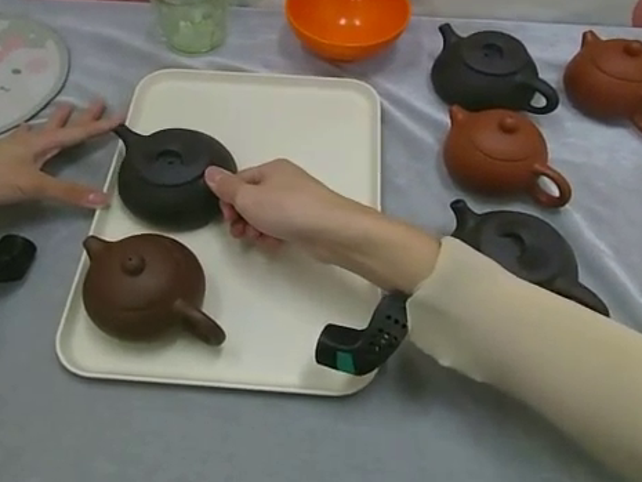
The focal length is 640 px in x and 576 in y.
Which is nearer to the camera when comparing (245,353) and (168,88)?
(245,353)

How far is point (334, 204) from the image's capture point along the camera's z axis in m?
0.390

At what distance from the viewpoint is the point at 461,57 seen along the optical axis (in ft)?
1.768

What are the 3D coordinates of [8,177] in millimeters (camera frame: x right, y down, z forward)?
(-222, -50, 445)

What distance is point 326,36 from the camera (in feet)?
1.844

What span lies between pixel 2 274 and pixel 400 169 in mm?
314

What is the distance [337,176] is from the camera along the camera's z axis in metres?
0.510

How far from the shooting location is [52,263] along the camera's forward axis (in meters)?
0.467

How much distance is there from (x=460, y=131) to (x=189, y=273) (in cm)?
23.9

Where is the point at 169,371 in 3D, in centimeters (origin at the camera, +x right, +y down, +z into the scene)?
(-10.0, 9.5, 43.7)

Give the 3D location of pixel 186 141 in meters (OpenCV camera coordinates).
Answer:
(-0.100, -0.082, 0.471)

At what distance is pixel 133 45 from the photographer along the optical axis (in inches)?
23.03

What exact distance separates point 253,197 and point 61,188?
0.162 metres

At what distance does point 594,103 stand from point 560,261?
19.5 cm

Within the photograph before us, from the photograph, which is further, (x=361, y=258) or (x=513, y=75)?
(x=513, y=75)

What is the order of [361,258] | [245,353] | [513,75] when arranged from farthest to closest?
[513,75] → [245,353] → [361,258]

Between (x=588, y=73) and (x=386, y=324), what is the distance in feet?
1.091

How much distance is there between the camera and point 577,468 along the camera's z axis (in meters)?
0.419

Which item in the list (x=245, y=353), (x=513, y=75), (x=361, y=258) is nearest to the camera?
(x=361, y=258)

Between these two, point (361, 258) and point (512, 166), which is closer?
point (361, 258)

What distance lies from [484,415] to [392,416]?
2.30 inches

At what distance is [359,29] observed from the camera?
1.880 ft

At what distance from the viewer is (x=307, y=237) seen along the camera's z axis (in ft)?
1.309
